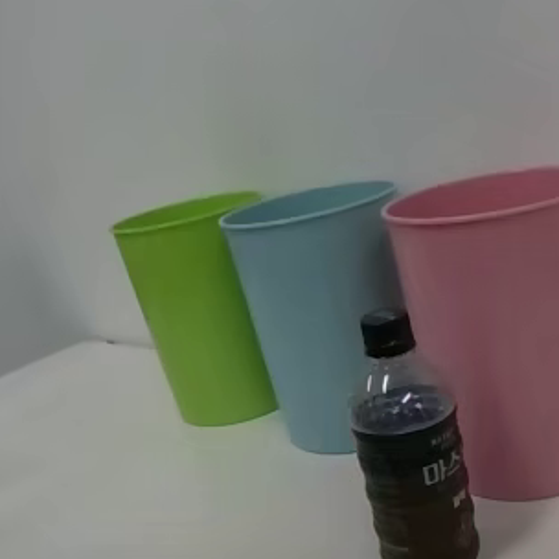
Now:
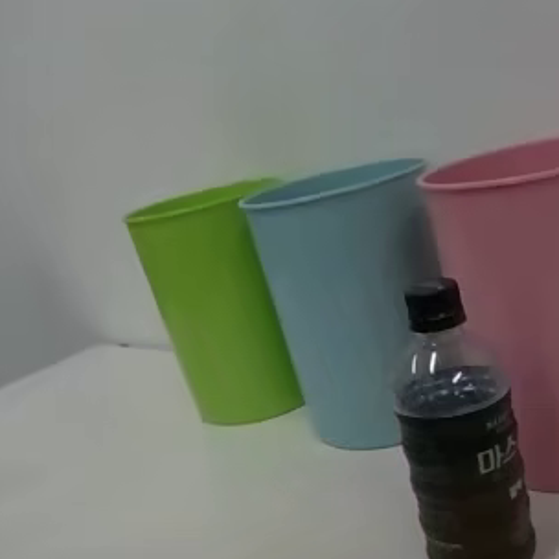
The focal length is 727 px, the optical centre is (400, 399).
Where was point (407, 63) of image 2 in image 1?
[379, 92]
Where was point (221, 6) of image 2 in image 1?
[207, 29]
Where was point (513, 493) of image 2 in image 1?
[457, 502]
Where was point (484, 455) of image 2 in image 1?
[429, 468]
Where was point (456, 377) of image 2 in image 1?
[406, 397]
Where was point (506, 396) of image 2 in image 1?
[451, 414]
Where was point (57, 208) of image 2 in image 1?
[47, 209]
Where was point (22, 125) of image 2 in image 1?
[14, 129]
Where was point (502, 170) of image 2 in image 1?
[464, 198]
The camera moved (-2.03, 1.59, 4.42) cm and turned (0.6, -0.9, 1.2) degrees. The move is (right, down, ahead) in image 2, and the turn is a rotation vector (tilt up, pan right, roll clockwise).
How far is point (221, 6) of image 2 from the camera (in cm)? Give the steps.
In image 1: (207, 29)
Lens distortion: too large to triangulate
Estimated depth ~ 71.5 cm
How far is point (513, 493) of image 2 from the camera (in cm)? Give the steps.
In image 1: (457, 502)
Lens distortion: small
With the camera's turn undone = (457, 502) rotated by (-0.6, 0.9, -1.2) degrees = (471, 509)
Disparity in x = 471 - 513 = -42 px
Pixels from centre = 471 - 400 = 71 px
Depth = (focal length * move right - pixels from centre * move ahead) / disparity = (727 * (-2.03) - 71 * 4.42) / (-42) = (-1475.81 - 313.82) / (-42) = -1789.63 / (-42) = 42.6 cm
